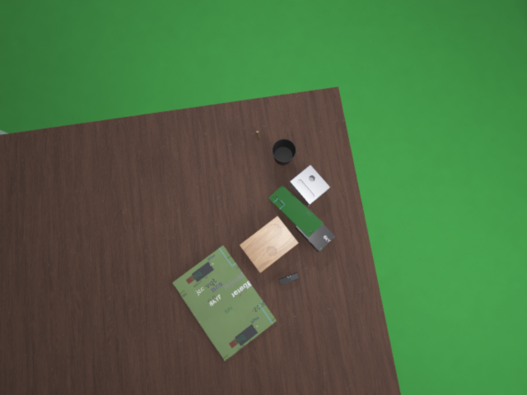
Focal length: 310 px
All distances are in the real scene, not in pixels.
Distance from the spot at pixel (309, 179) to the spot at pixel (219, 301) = 38.6 centimeters
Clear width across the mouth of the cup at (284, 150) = 5.9 centimeters
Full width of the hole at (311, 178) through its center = 1.6 centimeters
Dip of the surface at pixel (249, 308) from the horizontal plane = 0 degrees
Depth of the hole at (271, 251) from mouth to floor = 0.6 centimeters
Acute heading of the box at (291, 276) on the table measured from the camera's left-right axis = 20 degrees
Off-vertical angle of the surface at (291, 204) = 70 degrees
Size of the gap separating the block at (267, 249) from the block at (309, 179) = 8.0 centimeters
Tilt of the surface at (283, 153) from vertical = 90 degrees
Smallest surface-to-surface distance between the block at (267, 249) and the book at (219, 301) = 3.6 centimeters
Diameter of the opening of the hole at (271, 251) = 2.6 centimeters
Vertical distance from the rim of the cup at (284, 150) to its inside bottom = 4.6 centimeters
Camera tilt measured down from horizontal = 80 degrees
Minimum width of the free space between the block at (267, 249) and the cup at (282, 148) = 13.8 centimeters
